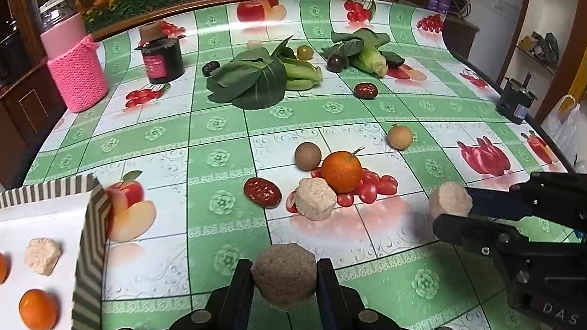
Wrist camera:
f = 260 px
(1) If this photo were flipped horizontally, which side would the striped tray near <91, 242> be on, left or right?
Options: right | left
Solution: right
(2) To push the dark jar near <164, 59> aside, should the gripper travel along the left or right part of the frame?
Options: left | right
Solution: left
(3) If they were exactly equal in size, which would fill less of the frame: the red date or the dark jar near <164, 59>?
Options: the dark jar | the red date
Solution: the dark jar
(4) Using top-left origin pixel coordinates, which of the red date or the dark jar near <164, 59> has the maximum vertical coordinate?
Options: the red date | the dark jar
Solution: the red date
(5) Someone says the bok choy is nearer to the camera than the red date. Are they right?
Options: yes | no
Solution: no
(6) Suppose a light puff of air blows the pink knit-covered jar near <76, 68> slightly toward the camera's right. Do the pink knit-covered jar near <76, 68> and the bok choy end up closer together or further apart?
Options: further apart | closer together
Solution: closer together
